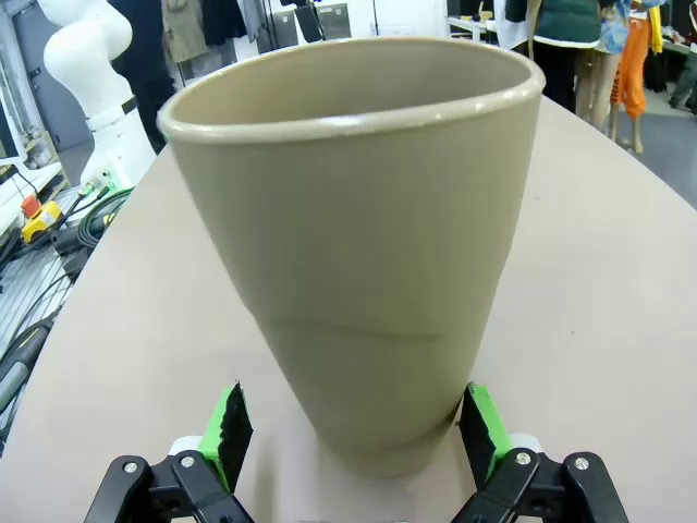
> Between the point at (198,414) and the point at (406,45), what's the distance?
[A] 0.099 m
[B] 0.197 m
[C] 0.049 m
B
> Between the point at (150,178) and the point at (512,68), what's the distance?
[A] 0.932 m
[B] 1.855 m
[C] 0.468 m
C
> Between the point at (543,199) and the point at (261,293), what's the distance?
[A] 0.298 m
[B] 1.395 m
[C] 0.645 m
A
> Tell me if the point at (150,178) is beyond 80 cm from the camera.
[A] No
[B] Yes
A
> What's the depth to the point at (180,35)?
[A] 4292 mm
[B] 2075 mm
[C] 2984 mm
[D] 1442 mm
C
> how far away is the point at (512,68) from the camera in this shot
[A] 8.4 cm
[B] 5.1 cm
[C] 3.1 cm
A
